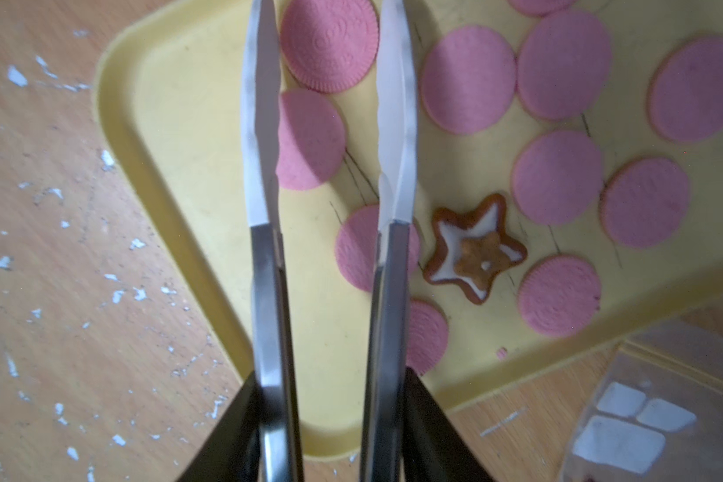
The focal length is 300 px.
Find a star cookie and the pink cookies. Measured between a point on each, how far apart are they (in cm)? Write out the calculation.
Star cookie: pixel (475, 246), depth: about 13.5 cm
Pink cookies: pixel (468, 84), depth: about 13.5 cm
Difference in the image plane: about 6.9 cm
Depth difference = 13.5 - 13.5 = 0.0 cm
Total distance = sqrt(difference in the image plane^2 + depth difference^2) = sqrt(6.9^2 + 0.0^2) = 6.9 cm
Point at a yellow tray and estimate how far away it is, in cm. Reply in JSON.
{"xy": [179, 114], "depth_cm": 13.6}
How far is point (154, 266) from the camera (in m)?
0.152
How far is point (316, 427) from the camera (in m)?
0.172
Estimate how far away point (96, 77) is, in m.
0.123
